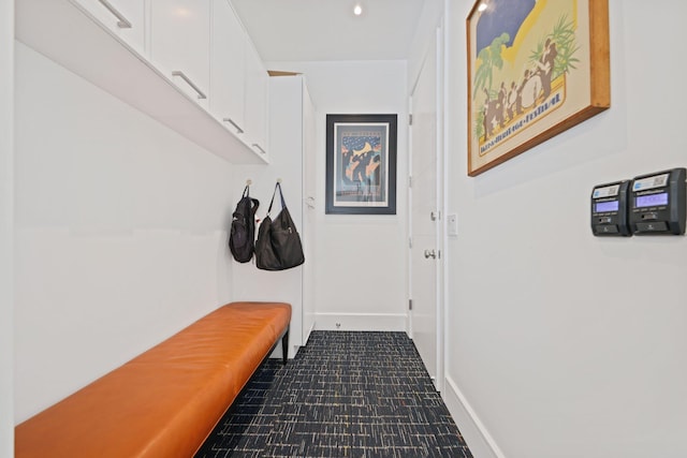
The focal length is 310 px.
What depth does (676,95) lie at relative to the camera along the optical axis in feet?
1.75

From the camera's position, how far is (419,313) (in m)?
2.44

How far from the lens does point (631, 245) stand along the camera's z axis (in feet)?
2.02

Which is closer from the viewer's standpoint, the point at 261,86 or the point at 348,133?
the point at 261,86

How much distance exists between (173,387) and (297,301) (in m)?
1.31

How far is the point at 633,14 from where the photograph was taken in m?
0.61

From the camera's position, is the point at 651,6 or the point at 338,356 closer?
the point at 651,6

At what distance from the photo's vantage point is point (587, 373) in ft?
2.41

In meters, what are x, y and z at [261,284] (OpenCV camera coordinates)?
(-0.62, 0.42, 2.36)

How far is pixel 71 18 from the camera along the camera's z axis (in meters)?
0.81

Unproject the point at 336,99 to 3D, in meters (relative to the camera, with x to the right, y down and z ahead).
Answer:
(-0.07, -1.27, 3.05)

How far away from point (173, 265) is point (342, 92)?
7.40ft

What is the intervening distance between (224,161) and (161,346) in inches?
51.5

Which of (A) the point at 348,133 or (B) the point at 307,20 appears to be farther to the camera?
(A) the point at 348,133

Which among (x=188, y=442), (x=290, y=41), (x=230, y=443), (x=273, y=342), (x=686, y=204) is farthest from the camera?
(x=290, y=41)

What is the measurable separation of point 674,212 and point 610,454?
0.55 meters

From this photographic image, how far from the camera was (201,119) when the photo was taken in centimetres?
151

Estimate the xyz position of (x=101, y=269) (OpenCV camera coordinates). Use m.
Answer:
(-0.94, 0.16, 1.21)

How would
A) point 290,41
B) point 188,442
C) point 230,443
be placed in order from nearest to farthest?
point 188,442 → point 230,443 → point 290,41

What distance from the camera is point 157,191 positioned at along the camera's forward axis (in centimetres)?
152

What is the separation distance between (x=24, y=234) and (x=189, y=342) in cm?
81

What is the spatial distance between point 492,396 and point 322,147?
246 centimetres

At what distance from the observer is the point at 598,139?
705 mm
